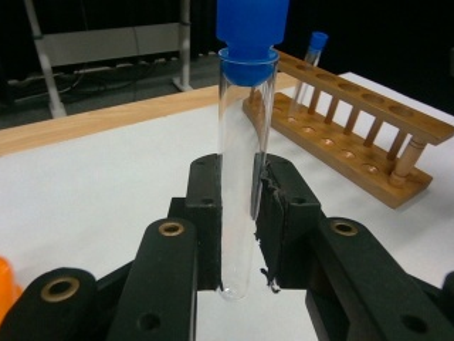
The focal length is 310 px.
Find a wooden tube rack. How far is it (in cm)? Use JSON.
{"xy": [383, 174], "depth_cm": 33.0}
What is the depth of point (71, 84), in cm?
189.1
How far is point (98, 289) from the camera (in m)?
0.07
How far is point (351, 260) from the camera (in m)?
0.06
